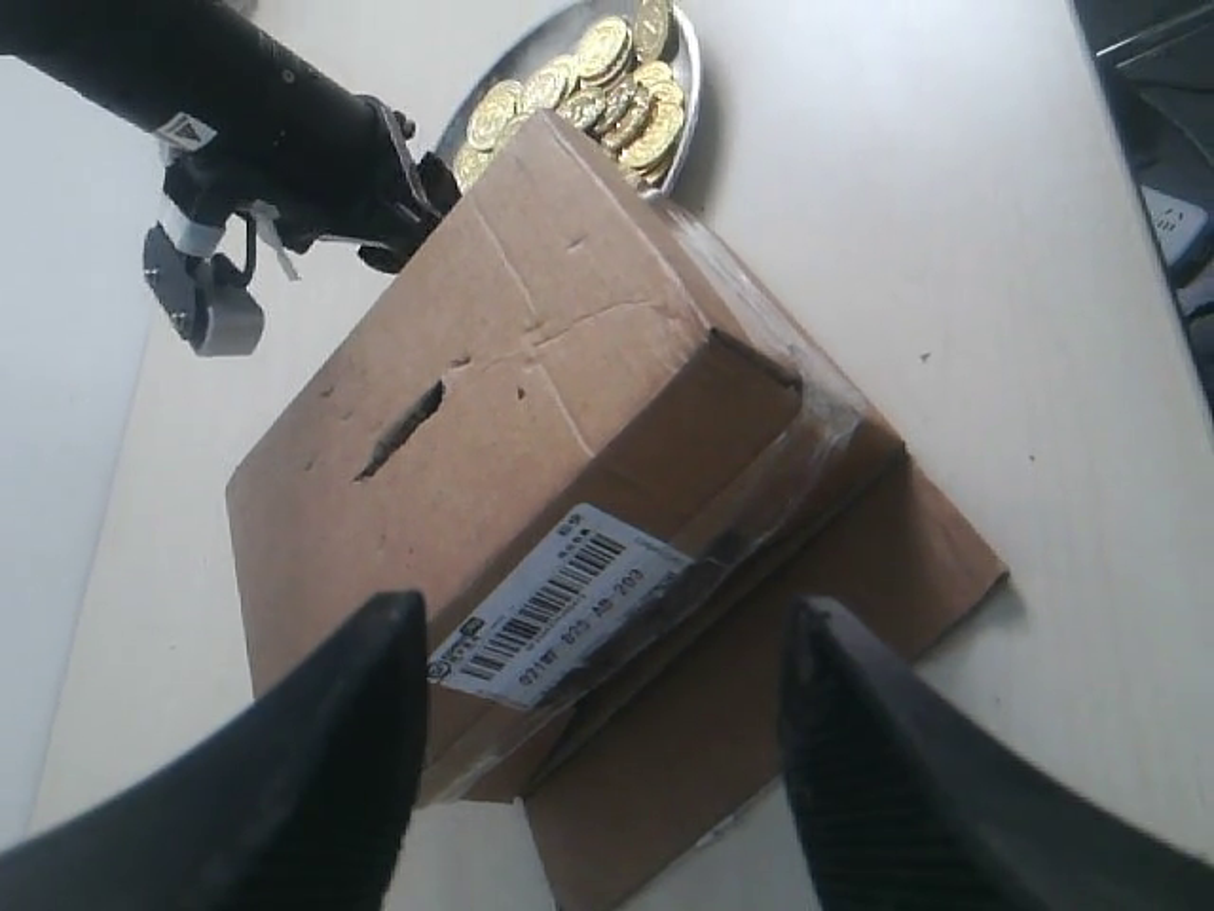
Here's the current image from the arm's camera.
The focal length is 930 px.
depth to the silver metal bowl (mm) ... 511
